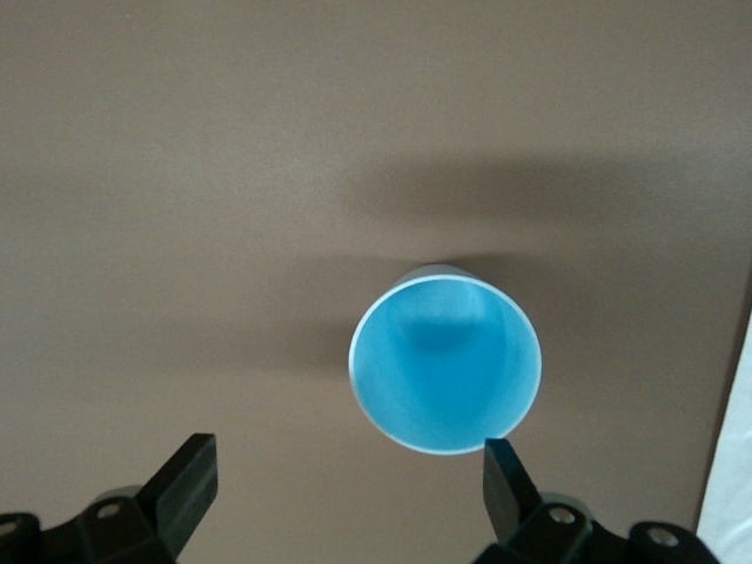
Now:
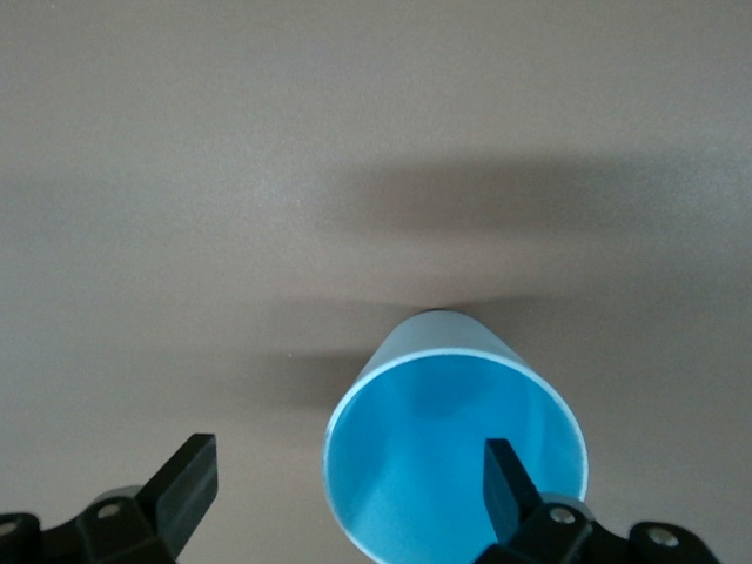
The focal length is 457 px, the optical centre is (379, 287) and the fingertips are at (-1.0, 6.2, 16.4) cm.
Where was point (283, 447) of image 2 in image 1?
[305, 383]
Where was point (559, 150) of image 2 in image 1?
[551, 150]
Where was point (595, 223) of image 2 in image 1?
[578, 210]
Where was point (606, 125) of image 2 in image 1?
[592, 129]
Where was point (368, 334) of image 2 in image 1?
[377, 285]
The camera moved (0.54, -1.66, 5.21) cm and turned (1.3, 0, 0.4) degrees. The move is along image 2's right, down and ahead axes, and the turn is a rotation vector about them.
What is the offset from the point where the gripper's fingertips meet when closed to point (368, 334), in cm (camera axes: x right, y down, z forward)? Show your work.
In image 1: (377, 285)
Lens distortion: small
With the camera's turn undone = (377, 285) rotated by (-1.3, 0, -0.4) degrees = (377, 295)
Shift in y = 295 − 334 = -39 px
Pixels from centre = 295 − 287 = 8 px
Depth = (focal length × move down − pixels from centre × move ahead) / shift = (457 × (-1.66) − 8 × 5.21) / (-39) = (-758.62 − 41.68) / (-39) = -800.3 / (-39) = 20.5 cm
Right of the camera = (x − centre x) × depth / focal length = (368 − 379) × 20.5 / 457 = -0.5 cm
Down from the camera = (y − centre y) × depth / focal length = (334 − 287) × 20.5 / 457 = 2.1 cm
Offset = (right, down, depth) − fingertips = (-0.5, 2.1, 20.5) − (-1.0, 6.2, 16.4) = (0.5, -4.1, 4.1) cm
Between the fingers? no
